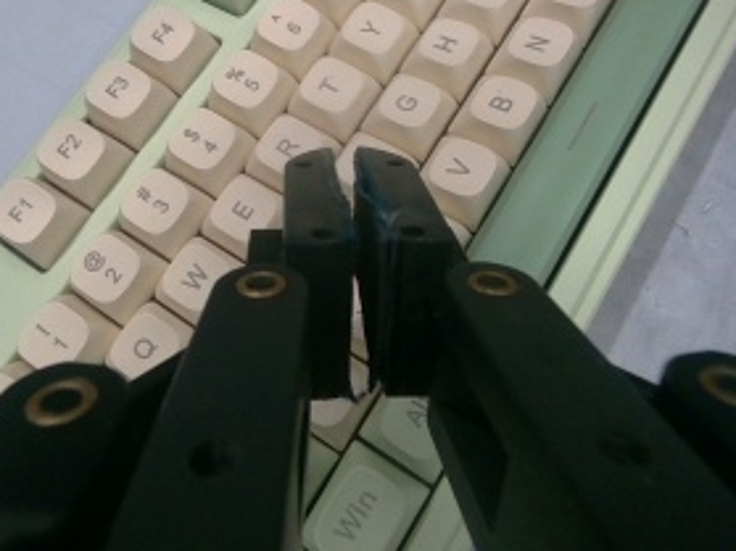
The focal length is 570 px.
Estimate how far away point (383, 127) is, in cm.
13.5
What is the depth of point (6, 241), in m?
0.140
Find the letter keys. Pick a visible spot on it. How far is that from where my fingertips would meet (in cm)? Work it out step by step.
Where the fingertips would meet: at (339, 210), depth ≈ 10.8 cm
Letter keys: at (375, 38), depth ≈ 14.3 cm
Forward = object depth − fingertip depth = 14.3 − 10.8 = 3.5 cm
Right of the fingertips ≈ 1.1 cm
Down from the fingertips ≈ -4.5 cm
Total distance = √(forward² + right² + down²) = √(3.5² + 1.1² + (-4.5)²) = 5.8 cm
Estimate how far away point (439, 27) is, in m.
0.142
